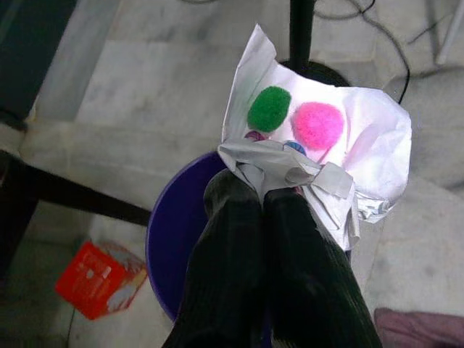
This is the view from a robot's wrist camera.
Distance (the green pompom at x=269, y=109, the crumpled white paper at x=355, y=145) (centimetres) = 4.1
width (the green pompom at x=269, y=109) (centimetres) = 1.5
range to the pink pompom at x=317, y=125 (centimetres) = 11.7
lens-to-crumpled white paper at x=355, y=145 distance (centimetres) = 12.4
